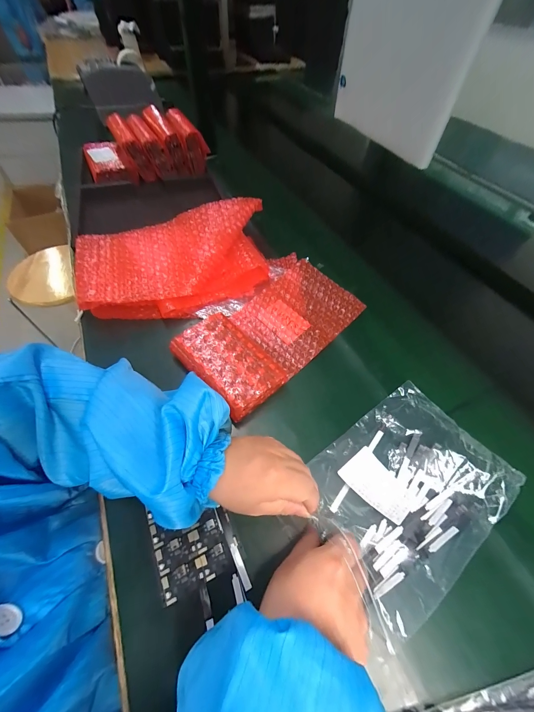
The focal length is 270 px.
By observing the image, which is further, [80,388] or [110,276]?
[110,276]

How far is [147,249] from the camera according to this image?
17.13 inches

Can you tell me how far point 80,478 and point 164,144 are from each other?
2.196ft

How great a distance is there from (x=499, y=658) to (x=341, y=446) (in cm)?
19.8

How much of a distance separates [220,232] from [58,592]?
447 mm

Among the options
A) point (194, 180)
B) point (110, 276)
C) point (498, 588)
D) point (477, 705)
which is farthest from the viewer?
point (194, 180)

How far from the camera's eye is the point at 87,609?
8.53 inches

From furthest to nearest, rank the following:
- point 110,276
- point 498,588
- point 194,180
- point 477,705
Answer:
point 194,180 > point 110,276 > point 498,588 > point 477,705

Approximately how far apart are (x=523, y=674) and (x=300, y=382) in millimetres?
311

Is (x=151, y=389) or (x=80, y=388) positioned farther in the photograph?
(x=151, y=389)

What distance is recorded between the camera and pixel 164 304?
1.305 ft

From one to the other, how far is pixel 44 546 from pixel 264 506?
18.4 centimetres

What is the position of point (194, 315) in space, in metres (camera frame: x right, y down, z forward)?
(-0.114, -0.065, 0.420)

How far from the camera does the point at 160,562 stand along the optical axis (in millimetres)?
247

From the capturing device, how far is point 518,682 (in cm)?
21.3

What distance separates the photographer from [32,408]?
0.200 meters

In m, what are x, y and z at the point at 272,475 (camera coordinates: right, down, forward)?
(0.004, 0.096, 0.213)

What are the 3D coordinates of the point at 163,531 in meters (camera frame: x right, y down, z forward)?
(-0.102, 0.173, 0.262)

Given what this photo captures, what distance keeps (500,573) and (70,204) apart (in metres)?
1.045

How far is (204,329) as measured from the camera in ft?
1.217

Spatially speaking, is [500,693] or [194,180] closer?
[500,693]

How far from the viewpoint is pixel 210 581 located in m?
0.243

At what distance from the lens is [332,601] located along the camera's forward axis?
0.186 m
